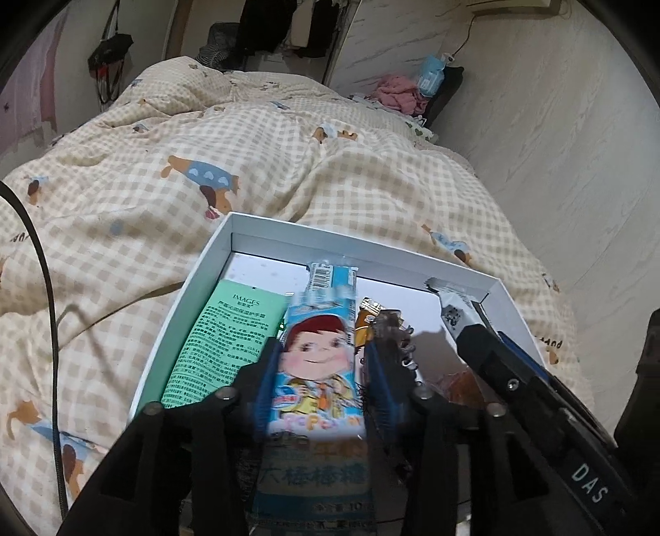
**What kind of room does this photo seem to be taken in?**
A bedroom

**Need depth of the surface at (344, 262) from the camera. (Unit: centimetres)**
Somewhere near 20.7 centimetres.

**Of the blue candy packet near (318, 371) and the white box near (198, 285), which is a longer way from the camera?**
The farther one is the white box.

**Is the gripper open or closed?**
The gripper is open, with its two fingers apart.

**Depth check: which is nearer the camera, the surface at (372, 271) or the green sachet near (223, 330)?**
The green sachet near (223, 330), by the look of it.

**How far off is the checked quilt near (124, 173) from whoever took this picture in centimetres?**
About 14.5 centimetres.

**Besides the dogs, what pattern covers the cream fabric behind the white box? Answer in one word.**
Checked

